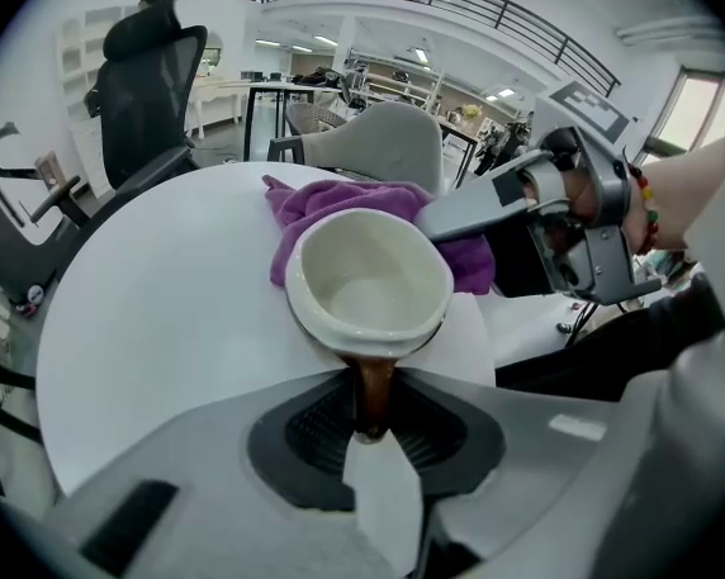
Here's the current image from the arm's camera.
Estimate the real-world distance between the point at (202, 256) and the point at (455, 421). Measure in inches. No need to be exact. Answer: Roughly 9 inches in a straight line.
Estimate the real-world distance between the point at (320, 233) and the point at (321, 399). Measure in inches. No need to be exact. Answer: Roughly 4 inches in a straight line.
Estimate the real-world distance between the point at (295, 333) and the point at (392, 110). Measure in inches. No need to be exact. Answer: Roughly 28 inches in a straight line.
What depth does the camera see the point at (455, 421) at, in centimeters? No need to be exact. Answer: Estimated at 6 centimeters.
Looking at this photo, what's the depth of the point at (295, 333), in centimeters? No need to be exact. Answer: I'd say 15 centimeters.
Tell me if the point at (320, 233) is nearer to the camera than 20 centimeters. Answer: yes
